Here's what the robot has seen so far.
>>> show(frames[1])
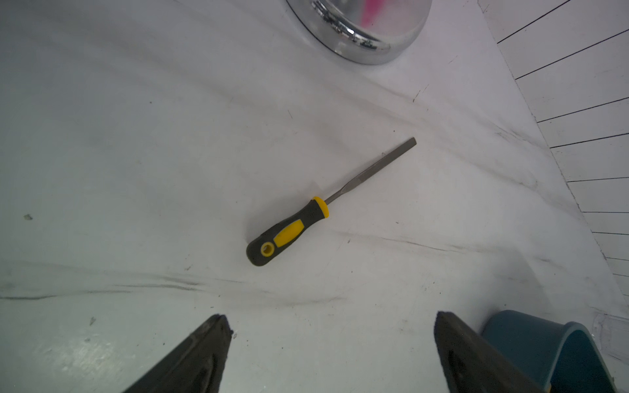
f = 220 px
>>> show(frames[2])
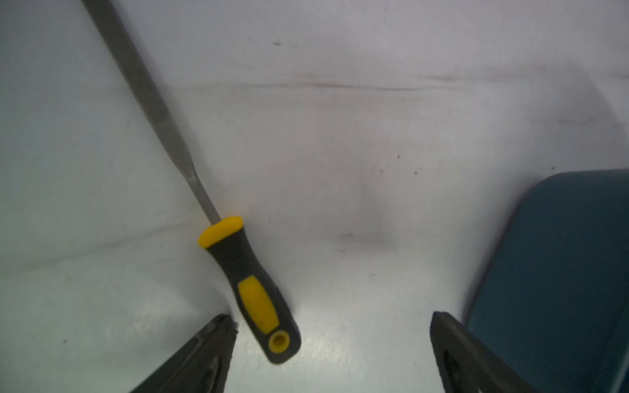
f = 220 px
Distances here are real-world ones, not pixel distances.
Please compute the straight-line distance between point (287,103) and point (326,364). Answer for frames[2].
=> 12.3 centimeters.
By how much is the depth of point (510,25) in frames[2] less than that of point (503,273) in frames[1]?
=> 15.8 centimeters.
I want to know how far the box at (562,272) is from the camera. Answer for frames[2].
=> 12.0 centimeters.
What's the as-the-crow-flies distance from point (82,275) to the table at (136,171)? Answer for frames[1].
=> 5.6 centimeters.
